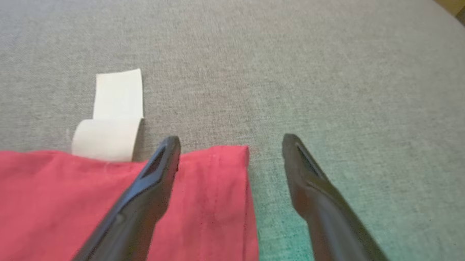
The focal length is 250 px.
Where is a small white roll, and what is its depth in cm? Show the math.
Location: (105, 136)
Edge pixels: (73, 139), (136, 139)
Size in the image = 136 − 73 = 63 px
Actual size ≈ 3.0 cm
Depth = focal length × actual size / size in the image = 250 × 3.0 / 63 = 11.9 cm
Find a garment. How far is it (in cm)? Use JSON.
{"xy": [2, 210], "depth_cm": 10.1}
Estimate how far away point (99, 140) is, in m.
0.118
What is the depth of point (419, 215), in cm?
11.9
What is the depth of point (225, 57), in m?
0.161
